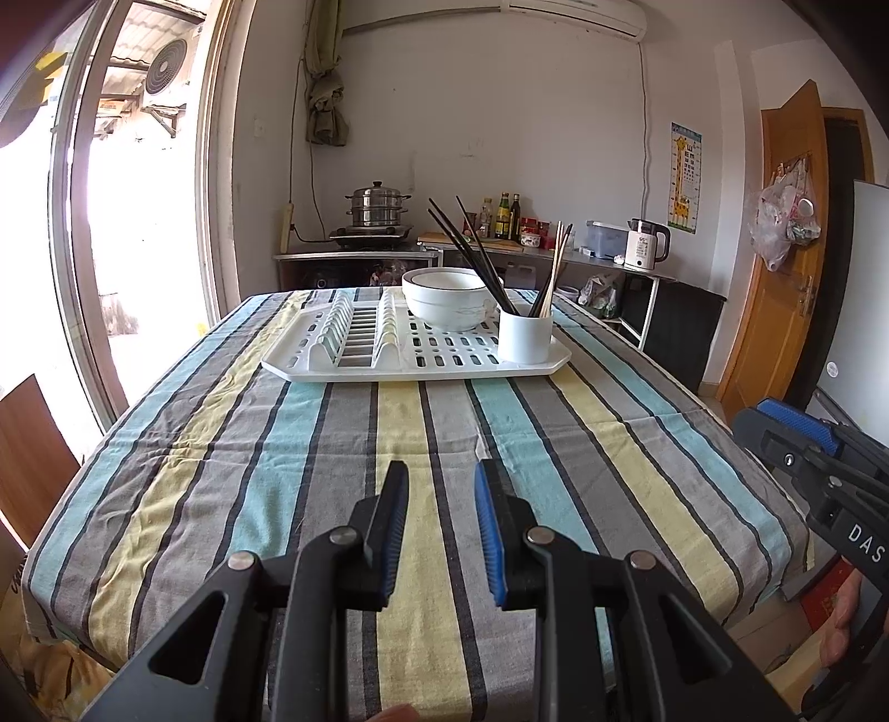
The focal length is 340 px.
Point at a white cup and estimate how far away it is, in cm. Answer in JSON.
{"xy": [526, 337], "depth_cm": 39.7}
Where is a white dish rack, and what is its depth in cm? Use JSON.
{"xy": [347, 339], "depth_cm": 47.3}
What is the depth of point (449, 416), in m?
0.330
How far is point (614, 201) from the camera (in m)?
1.514
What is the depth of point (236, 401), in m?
0.330
